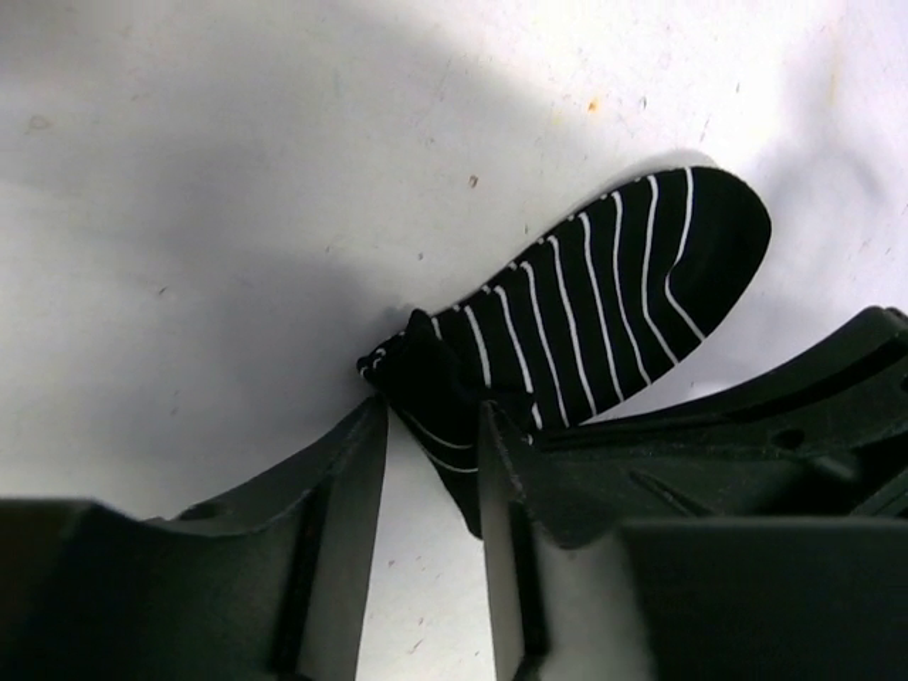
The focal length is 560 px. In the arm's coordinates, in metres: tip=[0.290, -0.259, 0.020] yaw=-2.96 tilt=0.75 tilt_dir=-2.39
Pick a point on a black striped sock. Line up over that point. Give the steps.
Black striped sock: pixel (622, 290)
Where the gripper would land: (427, 408)
Error right in the picture ≈ 0.080 m
Error up in the picture ≈ 0.015 m
Picture right, in the arm's axes = (cos(yaw), sin(yaw)) = (cos(-2.96), sin(-2.96)) = (-0.984, -0.181)
Picture up, in the arm's axes = (-sin(yaw), cos(yaw)) = (0.181, -0.984)
Move = error right × picture right + error up × picture up = 0.080 × (-0.984, -0.181) + 0.015 × (0.181, -0.984) = (-0.076, -0.029) m
Goal = tip + move = (0.290, -0.259) + (-0.076, -0.029) = (0.214, -0.288) m
Length of the move = √((-0.076)² + (-0.029)²) = 0.081 m
Lined up before moving (within 0.02 m)? 0.081 ≥ 0.02, so no
